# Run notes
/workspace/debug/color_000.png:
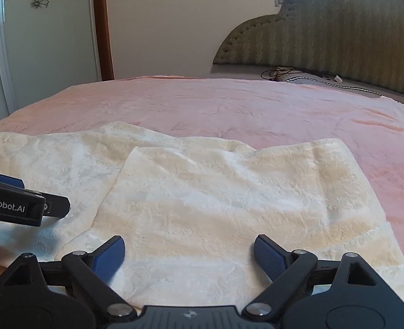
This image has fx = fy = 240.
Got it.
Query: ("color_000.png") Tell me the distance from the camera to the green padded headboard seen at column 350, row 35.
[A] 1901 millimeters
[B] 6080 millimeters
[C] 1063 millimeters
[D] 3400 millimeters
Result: [C] 1063 millimeters
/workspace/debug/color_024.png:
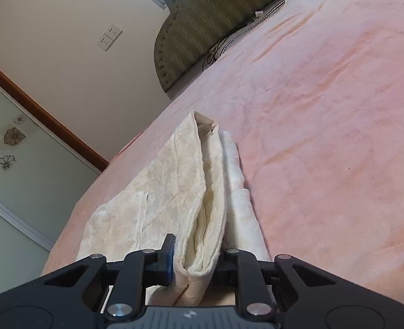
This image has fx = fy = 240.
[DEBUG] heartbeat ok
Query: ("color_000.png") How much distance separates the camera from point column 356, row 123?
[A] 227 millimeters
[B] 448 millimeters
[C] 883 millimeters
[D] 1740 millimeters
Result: [B] 448 millimeters
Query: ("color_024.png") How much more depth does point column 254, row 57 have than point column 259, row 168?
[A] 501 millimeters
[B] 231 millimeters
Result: [B] 231 millimeters
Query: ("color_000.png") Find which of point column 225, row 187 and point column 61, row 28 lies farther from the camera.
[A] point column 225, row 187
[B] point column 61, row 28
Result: [B] point column 61, row 28
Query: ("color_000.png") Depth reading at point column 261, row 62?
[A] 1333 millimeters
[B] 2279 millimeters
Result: [A] 1333 millimeters
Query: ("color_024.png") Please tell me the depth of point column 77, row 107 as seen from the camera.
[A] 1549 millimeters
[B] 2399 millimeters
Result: [A] 1549 millimeters
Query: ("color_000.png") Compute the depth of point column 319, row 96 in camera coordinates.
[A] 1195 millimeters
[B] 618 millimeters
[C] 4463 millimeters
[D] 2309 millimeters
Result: [B] 618 millimeters
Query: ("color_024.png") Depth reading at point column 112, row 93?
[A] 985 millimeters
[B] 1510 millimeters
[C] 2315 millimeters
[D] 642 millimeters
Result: [B] 1510 millimeters
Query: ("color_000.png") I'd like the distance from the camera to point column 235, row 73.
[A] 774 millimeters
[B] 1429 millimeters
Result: [B] 1429 millimeters
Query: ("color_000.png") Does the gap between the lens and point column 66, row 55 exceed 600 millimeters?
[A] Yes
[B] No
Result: [A] Yes
